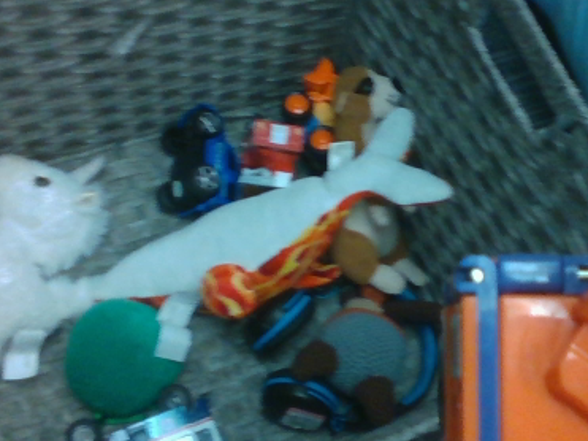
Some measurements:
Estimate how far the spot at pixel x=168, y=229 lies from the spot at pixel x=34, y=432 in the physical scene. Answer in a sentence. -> Measured in 3D, the distance from the spot at pixel x=34, y=432 to the spot at pixel x=168, y=229 is 24.0 cm.
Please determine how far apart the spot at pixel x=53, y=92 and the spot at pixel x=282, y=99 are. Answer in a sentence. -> The distance from the spot at pixel x=53, y=92 to the spot at pixel x=282, y=99 is 29.3 cm.
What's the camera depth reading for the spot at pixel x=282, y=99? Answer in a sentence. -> Along the camera's viewing axis, the spot at pixel x=282, y=99 is 111.1 cm out.
